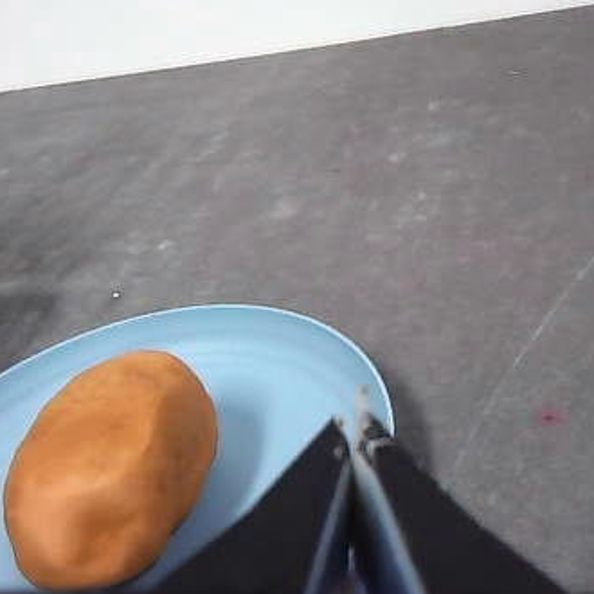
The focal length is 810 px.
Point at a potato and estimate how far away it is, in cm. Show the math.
Position in the image: (114, 458)
Edge pixels: (33, 582), (182, 361)
Size in the image = sqrt((182 - 33)**2 + (582 - 361)**2) = 267 px
Real size ~ 8.4 cm
Distance from the camera = focal length * real size / size in the image = 810 * 8.4 / 267 = 25.5 cm
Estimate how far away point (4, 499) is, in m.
0.25
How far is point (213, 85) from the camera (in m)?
0.74
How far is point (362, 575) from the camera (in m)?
0.12
